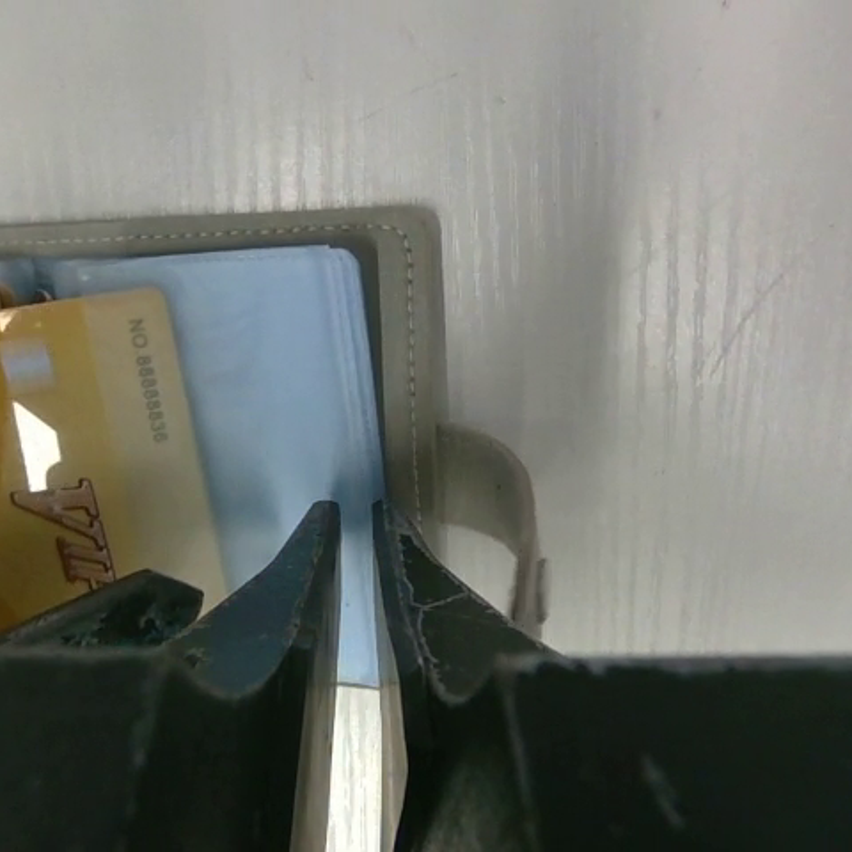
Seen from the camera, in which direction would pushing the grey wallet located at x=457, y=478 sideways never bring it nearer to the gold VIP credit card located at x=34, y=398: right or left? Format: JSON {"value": "right"}
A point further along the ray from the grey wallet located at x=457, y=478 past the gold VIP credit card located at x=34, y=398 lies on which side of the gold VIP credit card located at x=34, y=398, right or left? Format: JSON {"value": "left"}
